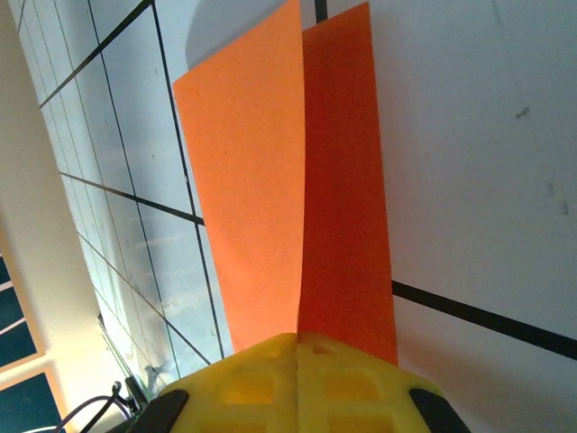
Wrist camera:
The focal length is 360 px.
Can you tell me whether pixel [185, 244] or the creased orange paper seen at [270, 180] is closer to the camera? the creased orange paper seen at [270, 180]
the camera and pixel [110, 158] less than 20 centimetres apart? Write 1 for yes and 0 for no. 0
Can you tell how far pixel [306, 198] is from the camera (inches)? 4.2 inches
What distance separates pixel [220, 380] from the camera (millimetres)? 69 millimetres
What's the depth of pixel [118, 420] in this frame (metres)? 0.760 metres
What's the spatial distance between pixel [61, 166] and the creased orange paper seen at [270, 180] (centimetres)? 52.9 centimetres
